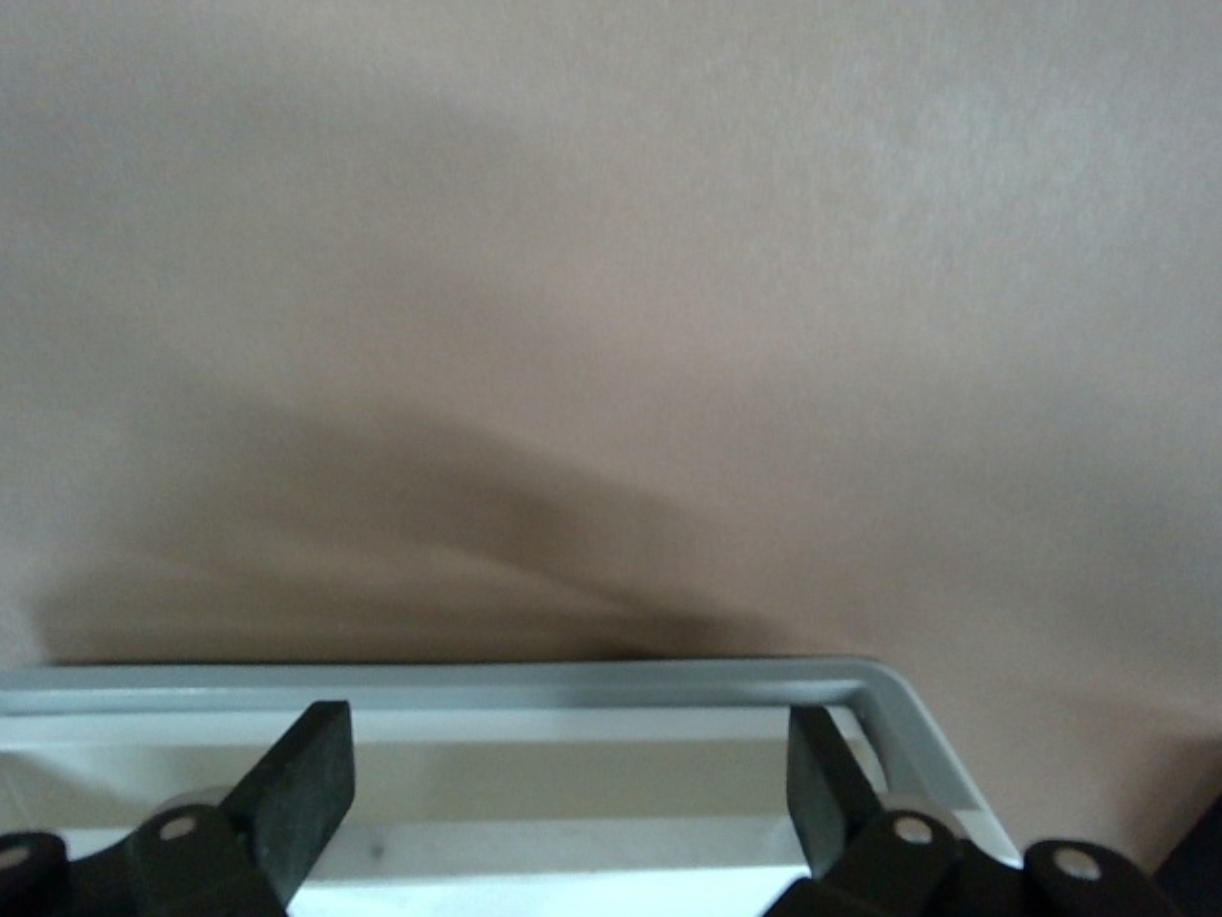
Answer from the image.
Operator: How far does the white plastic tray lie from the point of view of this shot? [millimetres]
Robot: 205 millimeters.
